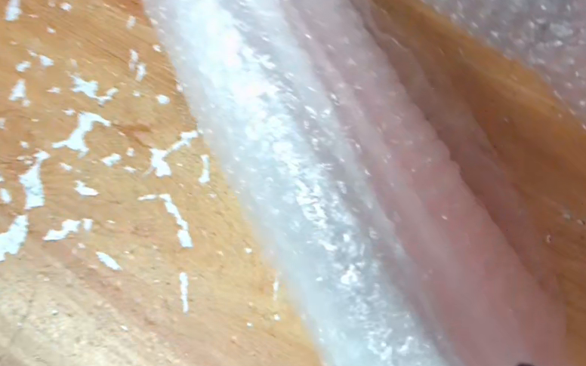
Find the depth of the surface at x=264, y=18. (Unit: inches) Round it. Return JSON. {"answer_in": 8}
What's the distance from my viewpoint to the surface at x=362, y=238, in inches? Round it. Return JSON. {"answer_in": 8}
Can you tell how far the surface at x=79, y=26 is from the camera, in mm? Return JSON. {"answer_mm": 300}
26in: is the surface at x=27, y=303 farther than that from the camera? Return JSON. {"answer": false}
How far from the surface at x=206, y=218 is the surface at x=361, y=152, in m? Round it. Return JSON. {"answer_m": 0.12}
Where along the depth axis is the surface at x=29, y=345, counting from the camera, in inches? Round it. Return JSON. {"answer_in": 11}
